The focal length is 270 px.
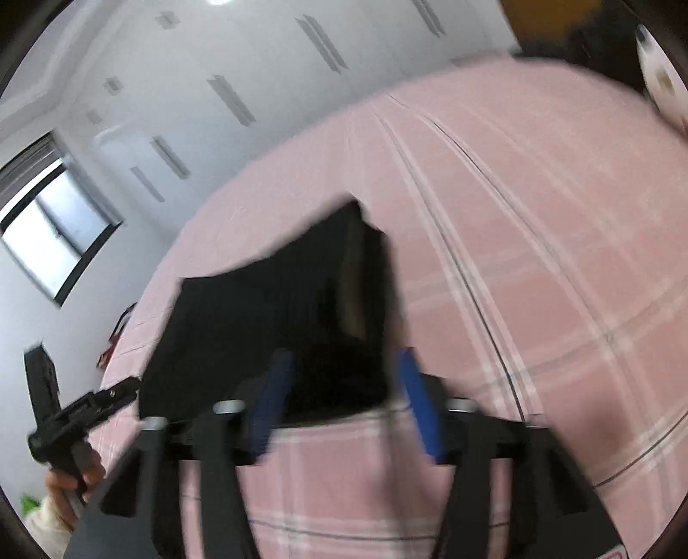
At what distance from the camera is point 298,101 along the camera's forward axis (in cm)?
135.0

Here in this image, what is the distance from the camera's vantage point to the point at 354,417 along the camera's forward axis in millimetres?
169

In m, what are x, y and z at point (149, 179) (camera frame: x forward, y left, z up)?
(1.577, 1.551, 0.851)

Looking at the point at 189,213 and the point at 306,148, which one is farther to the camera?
the point at 189,213

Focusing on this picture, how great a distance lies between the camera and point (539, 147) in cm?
28.1

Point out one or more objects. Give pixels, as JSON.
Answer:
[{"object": "window", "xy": [51, 223]}]

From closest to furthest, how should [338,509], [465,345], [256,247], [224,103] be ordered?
[338,509]
[465,345]
[256,247]
[224,103]

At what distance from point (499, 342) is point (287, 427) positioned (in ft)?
0.552

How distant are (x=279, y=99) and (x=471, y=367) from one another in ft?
5.748

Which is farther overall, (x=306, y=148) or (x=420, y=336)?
(x=306, y=148)

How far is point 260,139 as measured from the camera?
1509mm

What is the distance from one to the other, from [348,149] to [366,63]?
4.091 ft

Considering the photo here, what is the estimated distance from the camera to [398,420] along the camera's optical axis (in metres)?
0.156

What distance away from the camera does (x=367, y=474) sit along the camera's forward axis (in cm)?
13.8

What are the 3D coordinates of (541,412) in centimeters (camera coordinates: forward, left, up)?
(11.4, -11.9, -7.6)

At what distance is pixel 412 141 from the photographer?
1.488 feet

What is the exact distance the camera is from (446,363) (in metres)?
0.168

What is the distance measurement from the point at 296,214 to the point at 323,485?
1.215 ft
